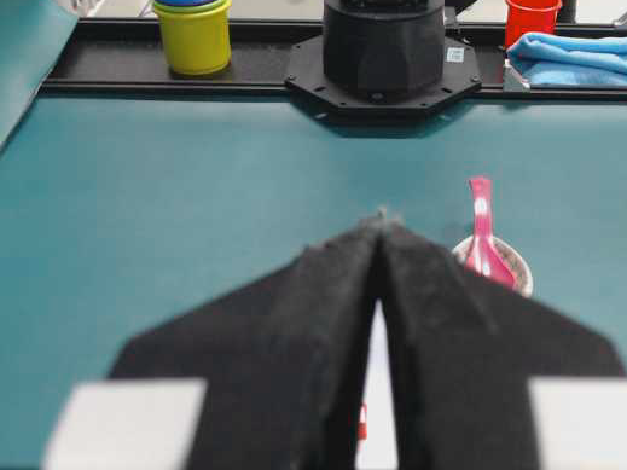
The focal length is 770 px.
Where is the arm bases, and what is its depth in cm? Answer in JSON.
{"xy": [383, 30], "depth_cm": 55.7}
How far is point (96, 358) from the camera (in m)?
0.38
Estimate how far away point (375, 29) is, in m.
0.56
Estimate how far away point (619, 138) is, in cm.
58.9
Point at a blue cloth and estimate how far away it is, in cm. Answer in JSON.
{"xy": [581, 61], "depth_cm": 63.7}
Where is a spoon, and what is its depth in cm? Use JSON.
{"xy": [485, 237], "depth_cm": 45.0}
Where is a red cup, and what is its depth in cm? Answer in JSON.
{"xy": [533, 13], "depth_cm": 66.2}
